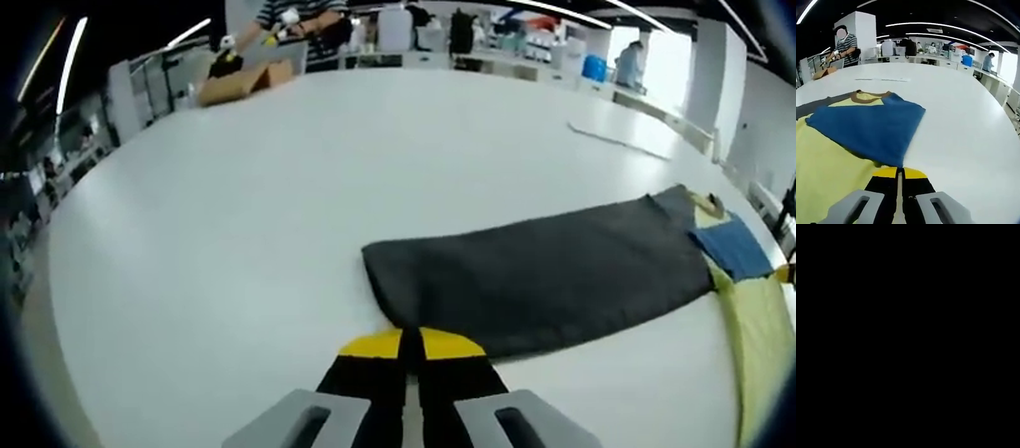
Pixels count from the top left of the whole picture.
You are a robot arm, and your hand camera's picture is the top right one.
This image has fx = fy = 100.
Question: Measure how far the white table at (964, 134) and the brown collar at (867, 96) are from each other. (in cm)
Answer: Roughly 26.5 cm

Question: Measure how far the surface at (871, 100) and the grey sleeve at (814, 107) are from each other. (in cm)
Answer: Roughly 23.7 cm

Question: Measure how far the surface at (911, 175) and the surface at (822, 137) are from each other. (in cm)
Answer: Roughly 17.6 cm

